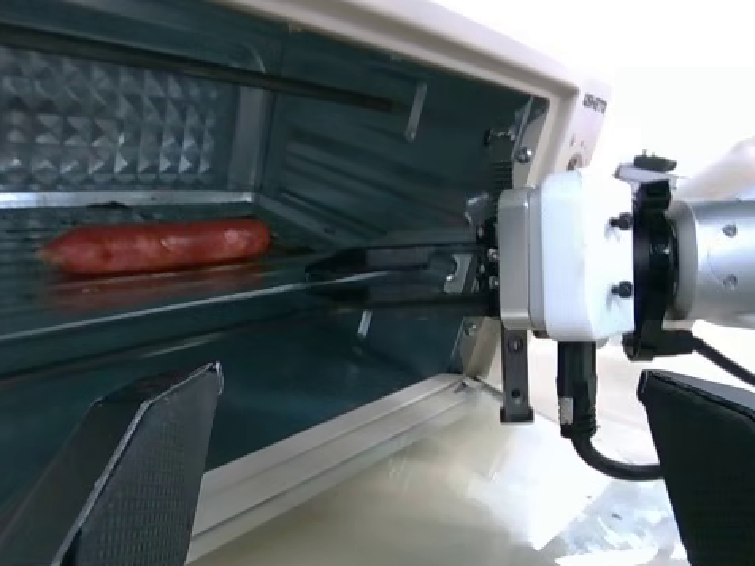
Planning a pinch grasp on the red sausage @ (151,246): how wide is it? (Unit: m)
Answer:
Approximately 0.025m
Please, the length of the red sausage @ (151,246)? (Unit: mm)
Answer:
Approximately 116mm
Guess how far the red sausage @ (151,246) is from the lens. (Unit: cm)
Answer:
Approximately 30.5cm
